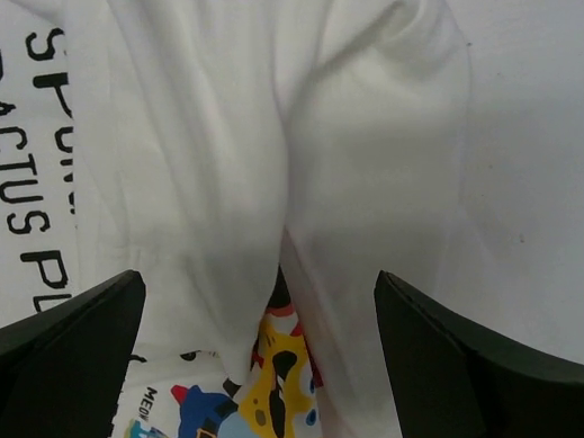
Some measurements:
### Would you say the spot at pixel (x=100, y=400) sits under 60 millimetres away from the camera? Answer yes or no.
No.

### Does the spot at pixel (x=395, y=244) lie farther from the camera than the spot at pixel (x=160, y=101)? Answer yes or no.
Yes.

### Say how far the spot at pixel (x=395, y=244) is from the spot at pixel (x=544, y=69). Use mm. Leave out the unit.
88

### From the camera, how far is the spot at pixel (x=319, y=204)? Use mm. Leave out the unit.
188

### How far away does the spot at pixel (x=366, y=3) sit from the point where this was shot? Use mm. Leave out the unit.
161

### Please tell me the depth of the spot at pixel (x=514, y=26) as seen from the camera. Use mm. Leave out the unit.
170

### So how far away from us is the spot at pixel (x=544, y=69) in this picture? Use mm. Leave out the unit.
173

